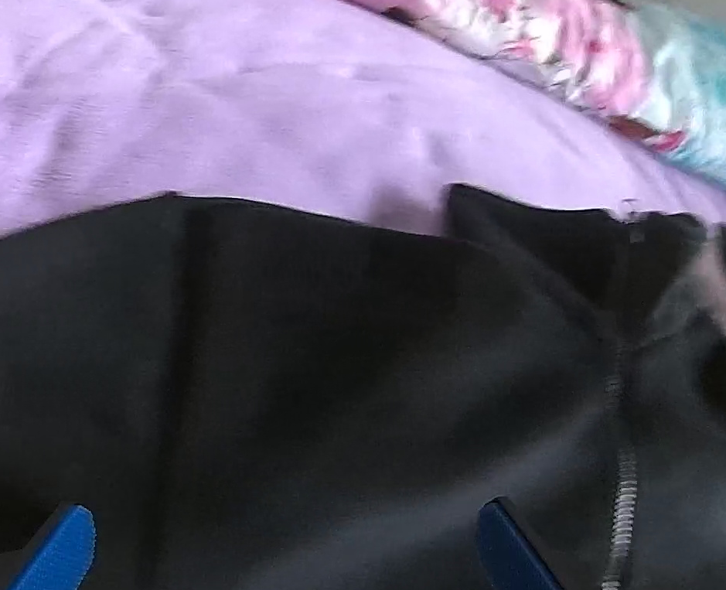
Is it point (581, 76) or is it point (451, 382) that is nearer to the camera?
point (451, 382)

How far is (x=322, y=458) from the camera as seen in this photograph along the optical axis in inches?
5.90

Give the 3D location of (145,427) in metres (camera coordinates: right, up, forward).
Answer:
(-0.067, -0.040, 0.132)

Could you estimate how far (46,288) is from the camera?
0.147 m

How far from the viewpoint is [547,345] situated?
0.220 m

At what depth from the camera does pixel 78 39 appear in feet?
0.988

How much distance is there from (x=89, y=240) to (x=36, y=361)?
0.058 m

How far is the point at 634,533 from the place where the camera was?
0.191 m

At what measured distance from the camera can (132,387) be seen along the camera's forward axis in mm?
138

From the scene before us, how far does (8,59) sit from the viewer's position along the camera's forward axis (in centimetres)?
25.8

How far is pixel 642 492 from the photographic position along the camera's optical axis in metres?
0.205

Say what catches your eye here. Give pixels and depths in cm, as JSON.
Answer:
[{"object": "lilac blanket", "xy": [61, 87], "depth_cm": 26.0}]

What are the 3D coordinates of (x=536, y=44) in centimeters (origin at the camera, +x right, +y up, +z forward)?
(24.3, 34.2, 54.9)

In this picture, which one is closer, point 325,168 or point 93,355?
point 93,355

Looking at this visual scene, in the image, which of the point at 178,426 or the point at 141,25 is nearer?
the point at 178,426

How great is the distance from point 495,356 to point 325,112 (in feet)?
0.735

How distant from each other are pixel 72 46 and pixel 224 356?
1.046 feet

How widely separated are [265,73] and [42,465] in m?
0.329
